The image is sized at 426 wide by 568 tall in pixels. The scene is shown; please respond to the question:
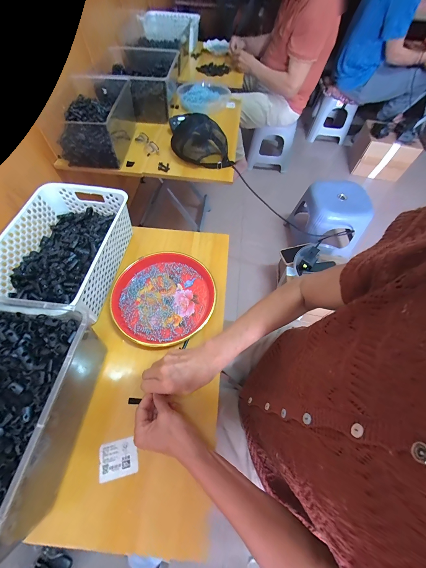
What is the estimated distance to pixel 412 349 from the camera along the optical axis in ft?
0.579

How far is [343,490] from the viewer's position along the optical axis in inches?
7.50

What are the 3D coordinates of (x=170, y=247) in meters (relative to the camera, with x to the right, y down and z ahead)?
(-0.112, -0.097, 0.578)

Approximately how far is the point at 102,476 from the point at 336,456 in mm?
346

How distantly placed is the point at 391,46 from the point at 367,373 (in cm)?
219.8

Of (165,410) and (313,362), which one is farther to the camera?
(165,410)

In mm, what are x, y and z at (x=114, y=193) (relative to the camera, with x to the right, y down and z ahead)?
(-225, -208, 501)

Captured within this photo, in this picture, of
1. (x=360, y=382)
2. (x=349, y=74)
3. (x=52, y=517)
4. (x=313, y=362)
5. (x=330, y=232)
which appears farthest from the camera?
(x=349, y=74)

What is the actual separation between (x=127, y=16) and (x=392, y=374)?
177.7 cm

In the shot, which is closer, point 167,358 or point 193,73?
point 167,358

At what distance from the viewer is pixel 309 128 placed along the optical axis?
1.851m

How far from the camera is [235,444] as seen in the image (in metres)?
0.411

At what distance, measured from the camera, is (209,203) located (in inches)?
50.72

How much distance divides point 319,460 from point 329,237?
102.1cm

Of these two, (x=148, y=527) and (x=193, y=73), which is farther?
(x=193, y=73)

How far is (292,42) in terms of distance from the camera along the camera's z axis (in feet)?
3.127

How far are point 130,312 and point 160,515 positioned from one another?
0.336m

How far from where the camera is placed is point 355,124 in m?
1.842

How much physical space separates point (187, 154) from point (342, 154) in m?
1.691

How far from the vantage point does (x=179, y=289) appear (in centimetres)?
50.0

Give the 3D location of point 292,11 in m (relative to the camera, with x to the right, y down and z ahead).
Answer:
(0.322, -1.109, 0.886)

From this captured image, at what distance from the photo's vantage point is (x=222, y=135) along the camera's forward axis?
2.347ft

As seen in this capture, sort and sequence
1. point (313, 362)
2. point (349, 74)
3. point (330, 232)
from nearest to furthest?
point (313, 362) < point (330, 232) < point (349, 74)
